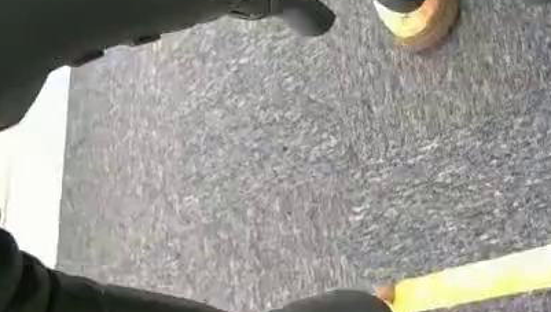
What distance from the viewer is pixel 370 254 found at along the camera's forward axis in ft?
2.462

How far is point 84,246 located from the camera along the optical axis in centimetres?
132.3

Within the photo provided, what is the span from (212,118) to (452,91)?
0.489m

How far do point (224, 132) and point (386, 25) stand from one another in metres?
0.360

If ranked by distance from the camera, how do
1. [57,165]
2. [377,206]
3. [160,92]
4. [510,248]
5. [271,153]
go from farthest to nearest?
1. [57,165]
2. [160,92]
3. [271,153]
4. [377,206]
5. [510,248]

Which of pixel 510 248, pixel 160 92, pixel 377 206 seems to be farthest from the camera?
pixel 160 92

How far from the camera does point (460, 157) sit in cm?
66.9

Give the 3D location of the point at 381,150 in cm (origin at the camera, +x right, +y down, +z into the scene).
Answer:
(14.0, -0.7, 76.4)

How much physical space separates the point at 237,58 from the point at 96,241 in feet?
1.682

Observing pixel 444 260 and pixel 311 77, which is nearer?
pixel 444 260

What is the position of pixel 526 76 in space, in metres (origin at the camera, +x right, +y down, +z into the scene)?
(0.280, -0.089, 0.617)

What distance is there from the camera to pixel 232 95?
1.026 m

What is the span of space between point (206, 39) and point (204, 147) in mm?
204

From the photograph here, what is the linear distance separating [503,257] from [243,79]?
0.553 m

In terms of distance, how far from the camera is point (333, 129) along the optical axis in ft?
2.742

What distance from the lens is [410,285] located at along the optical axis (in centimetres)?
69.5

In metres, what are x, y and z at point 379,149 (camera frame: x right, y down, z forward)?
(0.138, -0.009, 0.765)

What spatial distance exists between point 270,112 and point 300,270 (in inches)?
10.09

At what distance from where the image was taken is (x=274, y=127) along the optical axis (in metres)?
0.934

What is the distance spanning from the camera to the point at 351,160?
80.2 centimetres

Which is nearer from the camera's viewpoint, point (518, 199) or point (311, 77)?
point (518, 199)

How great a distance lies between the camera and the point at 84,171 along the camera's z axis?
138.3 cm
